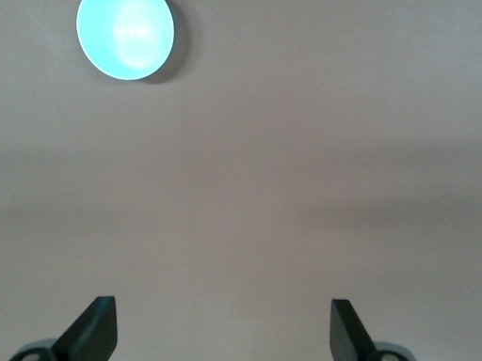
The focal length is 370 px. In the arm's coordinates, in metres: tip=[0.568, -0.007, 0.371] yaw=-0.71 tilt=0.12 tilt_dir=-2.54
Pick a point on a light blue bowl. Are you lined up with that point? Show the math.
Light blue bowl: pixel (123, 17)
Spot straight below the gripper: (248, 155)
Error right in the picture: about -0.162 m
Error up in the picture: about 0.188 m
Picture right, in the arm's axes = (cos(yaw), sin(yaw)) = (cos(-0.71), sin(-0.71)) = (0.758, -0.652)
Picture up, in the arm's axes = (-sin(yaw), cos(yaw)) = (0.652, 0.758)
Move = error right * picture right + error up * picture up = -0.162 * (0.758, -0.652) + 0.188 * (0.652, 0.758) = (0.000, 0.248) m
Target = tip + move = (0.568, -0.007) + (0.000, 0.248) = (0.568, 0.241) m
Length of the move = sqrt(0.000^2 + 0.248^2) = 0.248 m
Lined up (within 0.02 m)? 0.248 >= 0.02, so no
